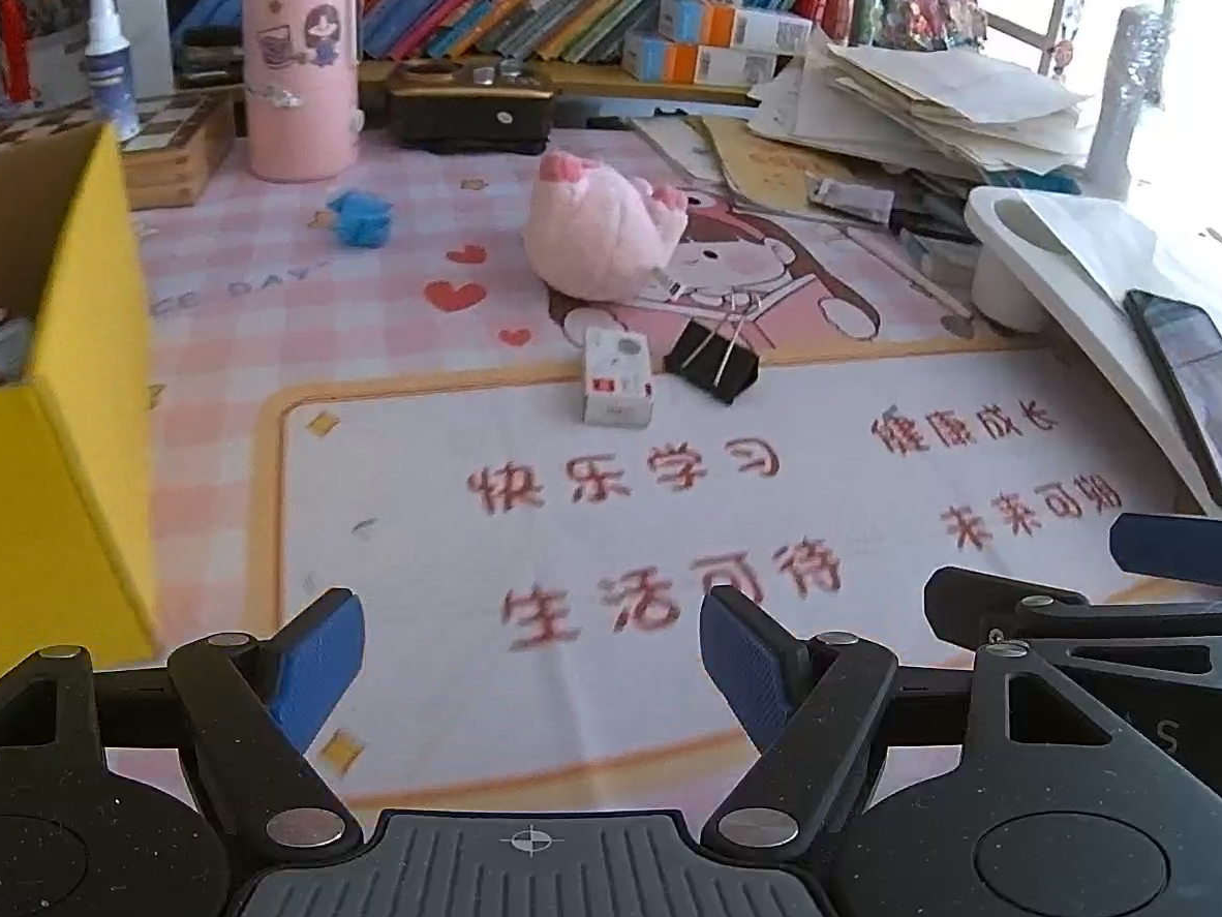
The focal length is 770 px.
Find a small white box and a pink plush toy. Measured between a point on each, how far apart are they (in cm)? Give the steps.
Small white box: at (617, 377), depth ≈ 34.7 cm
Pink plush toy: at (607, 227), depth ≈ 37.8 cm
Gap across the image ≈ 7.7 cm
Depth gap = 37.8 − 34.7 = 3.1 cm
Total distance = √(gap across the image² + depth gap²) = √(7.7² + 3.1²) = 8.3 cm
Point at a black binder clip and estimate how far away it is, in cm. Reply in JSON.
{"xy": [713, 357], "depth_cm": 36.8}
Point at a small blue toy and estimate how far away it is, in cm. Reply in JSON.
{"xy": [359, 217], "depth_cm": 44.3}
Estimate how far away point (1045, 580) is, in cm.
28.4
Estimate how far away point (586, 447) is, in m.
0.332
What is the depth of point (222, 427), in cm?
32.4
